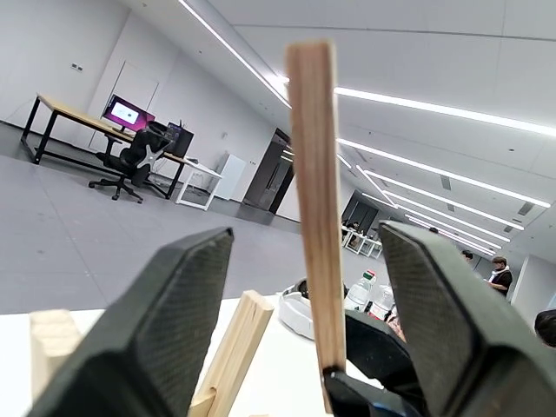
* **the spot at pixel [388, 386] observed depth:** 0.193m
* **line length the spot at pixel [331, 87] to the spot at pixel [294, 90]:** 0.010m
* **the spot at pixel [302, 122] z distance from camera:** 0.075m
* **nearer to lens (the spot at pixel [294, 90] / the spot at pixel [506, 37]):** the spot at pixel [294, 90]
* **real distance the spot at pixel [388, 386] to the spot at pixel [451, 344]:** 0.161m
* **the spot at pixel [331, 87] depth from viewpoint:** 0.072m
